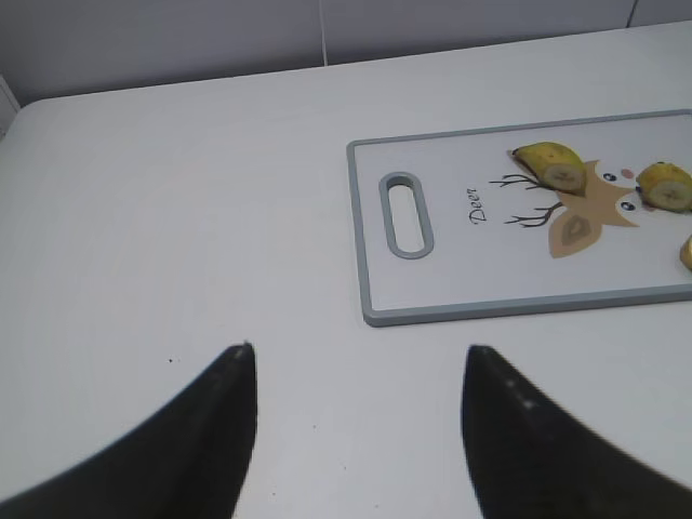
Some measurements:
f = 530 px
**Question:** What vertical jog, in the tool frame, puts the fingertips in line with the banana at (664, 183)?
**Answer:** down 0.037 m

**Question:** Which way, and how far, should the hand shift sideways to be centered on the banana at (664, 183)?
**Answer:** right 0.261 m

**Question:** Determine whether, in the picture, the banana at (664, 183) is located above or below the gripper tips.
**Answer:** above

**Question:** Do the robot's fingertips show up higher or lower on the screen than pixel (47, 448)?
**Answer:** higher

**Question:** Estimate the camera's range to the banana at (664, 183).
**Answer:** approx. 0.450 m

